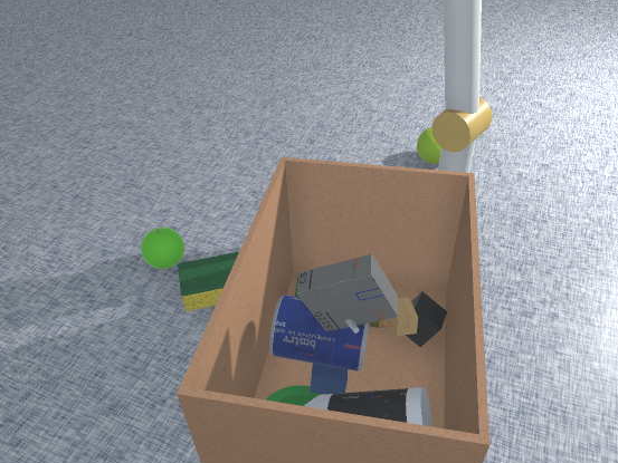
Measured from the camera, is the box located at [348, 292] farther than the sponge located at [205, 280]?
No.
Camera-to-block located at [405, 318] range? Reply in plain English.
By my estimate, the block located at [405, 318] is 676 mm from the camera.
What's the camera depth reading for the spot at [378, 384]? Reply in plain English.
By my estimate, the spot at [378, 384] is 705 mm from the camera.
Taking depth into account, what's the distance between the block located at [405, 318] and the box located at [348, 292]? Reply in plain English.
Taking depth into account, the block located at [405, 318] and the box located at [348, 292] are 168 mm apart.
